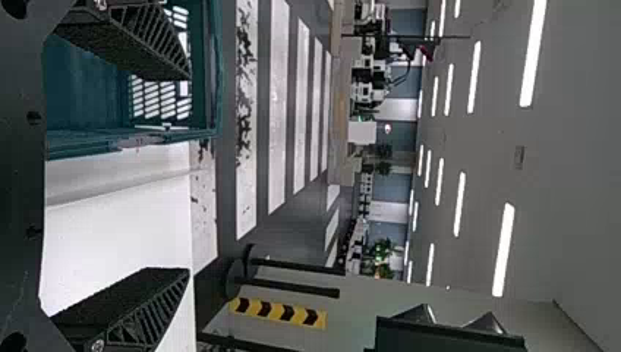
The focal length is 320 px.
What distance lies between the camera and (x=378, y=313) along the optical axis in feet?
8.38

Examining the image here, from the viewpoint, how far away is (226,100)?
2.31 metres

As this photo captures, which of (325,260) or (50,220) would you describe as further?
(325,260)

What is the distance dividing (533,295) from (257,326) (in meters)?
2.68

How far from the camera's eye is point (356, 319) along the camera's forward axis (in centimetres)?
245.4

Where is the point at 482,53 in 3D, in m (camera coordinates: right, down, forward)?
(2.984, -2.101, 5.472)

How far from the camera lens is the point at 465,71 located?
6.59 meters

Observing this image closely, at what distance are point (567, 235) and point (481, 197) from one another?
2393 millimetres

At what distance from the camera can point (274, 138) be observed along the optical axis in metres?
3.35

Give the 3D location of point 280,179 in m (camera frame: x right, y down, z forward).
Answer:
(-0.348, 0.060, 3.676)

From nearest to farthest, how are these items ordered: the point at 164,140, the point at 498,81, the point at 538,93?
the point at 164,140 < the point at 538,93 < the point at 498,81

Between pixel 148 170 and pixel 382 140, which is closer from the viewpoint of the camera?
pixel 148 170

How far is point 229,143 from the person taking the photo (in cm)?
241.4

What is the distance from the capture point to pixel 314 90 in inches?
195.25

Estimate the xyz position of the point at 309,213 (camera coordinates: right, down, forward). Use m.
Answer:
(-0.015, 0.652, 5.336)

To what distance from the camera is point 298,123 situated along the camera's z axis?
4.18 metres

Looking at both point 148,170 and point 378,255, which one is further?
point 378,255

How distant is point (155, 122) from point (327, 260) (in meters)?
7.24

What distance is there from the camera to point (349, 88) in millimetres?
7776

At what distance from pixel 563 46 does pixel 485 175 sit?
2283 mm

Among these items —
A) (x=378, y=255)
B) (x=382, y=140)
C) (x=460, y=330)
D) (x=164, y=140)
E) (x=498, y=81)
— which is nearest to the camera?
(x=164, y=140)

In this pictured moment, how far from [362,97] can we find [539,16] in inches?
224.36

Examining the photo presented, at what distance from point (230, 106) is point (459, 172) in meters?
5.52
